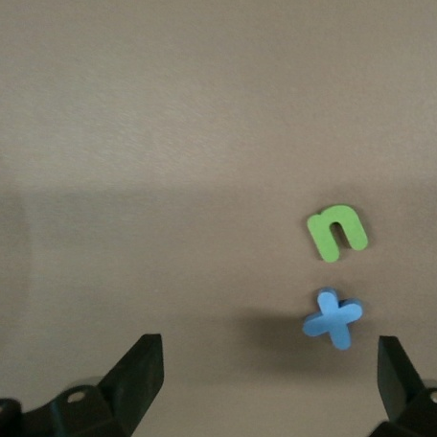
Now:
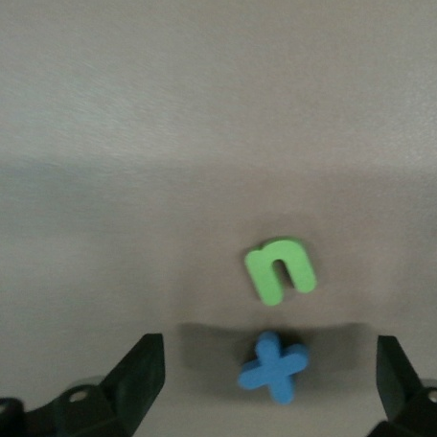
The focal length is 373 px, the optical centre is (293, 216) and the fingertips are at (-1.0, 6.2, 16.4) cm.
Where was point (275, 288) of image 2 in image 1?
[333, 247]
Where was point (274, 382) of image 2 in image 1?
[334, 330]
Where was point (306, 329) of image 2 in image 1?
[360, 283]
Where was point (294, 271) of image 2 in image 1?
[349, 231]
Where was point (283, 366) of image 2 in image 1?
[341, 316]
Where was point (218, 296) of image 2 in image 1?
[284, 257]
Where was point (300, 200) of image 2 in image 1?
[351, 173]
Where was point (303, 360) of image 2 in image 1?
[358, 311]
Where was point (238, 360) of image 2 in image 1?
[302, 312]
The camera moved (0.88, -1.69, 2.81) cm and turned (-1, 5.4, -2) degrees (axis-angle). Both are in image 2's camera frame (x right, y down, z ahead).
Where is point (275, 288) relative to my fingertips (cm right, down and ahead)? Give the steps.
In image 1: (333, 247)
Lens distortion: small
Without the rotation = (333, 247) rotated by (1, -5.4, 2) degrees = (297, 241)
Parallax in y = 241 - 288 = -47 px
Pixels from centre = 241 - 216 = 25 px
Depth = (focal length · move down - pixels from centre · move ahead) / parallax = (373 · (-1.69) - 25 · 2.81) / (-47) = (-630.37 - 70.25) / (-47) = -700.62 / (-47) = 14.9 cm
Right of the camera = (x - centre x) · depth / focal length = (275 - 293) · 14.9 / 373 = -0.7 cm
Down from the camera = (y - centre y) · depth / focal length = (288 - 216) · 14.9 / 373 = 2.9 cm
From the fingertips = (right, down, depth) - fingertips = (-0.7, 2.9, 14.9) - (-1.0, 6.2, 16.4) = (0.3, -3.3, -1.5) cm
Between the fingers? no
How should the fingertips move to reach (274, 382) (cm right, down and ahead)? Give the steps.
In image 1: (334, 330)
Lens distortion: small
Without the rotation = (334, 330) rotated by (1, -5.4, 2) degrees = (295, 323)
Parallax in y = 323 - 382 = -59 px
Pixels from centre = 323 - 216 = 107 px
Depth = (focal length · move down - pixels from centre · move ahead) / parallax = (373 · (-1.69) - 107 · 2.81) / (-59) = (-630.37 - 300.67) / (-59) = -931.04 / (-59) = 15.8 cm
Right of the camera = (x - centre x) · depth / focal length = (274 - 293) · 15.8 / 373 = -0.8 cm
Down from the camera = (y - centre y) · depth / focal length = (382 - 216) · 15.8 / 373 = 7.0 cm
From the fingertips = (right, down, depth) - fingertips = (-0.8, 7.0, 15.8) - (-1.0, 6.2, 16.4) = (0.2, 0.8, -0.6) cm
Between the fingers? yes
